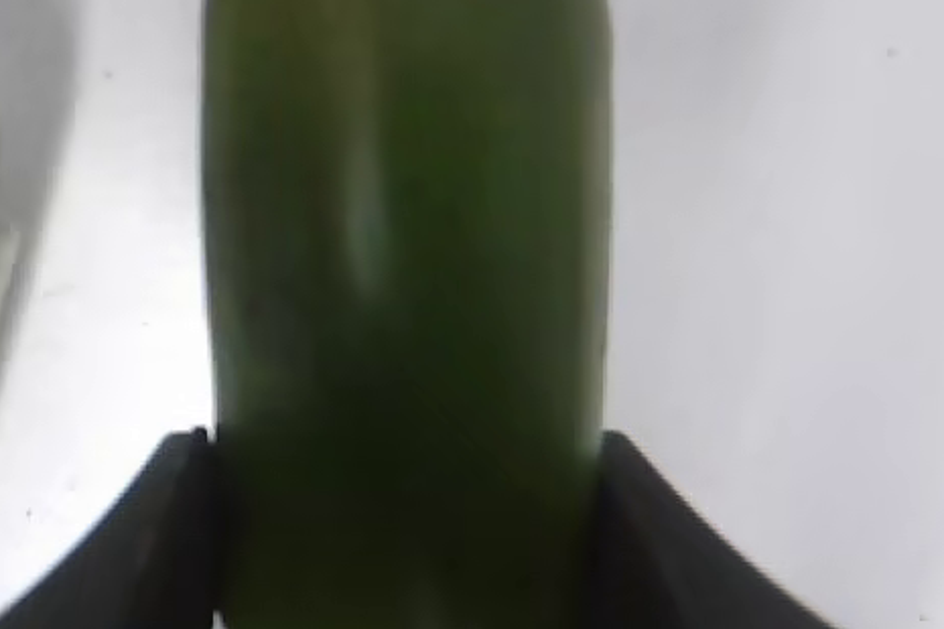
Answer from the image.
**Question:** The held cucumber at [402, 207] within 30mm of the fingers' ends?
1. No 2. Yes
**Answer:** 1

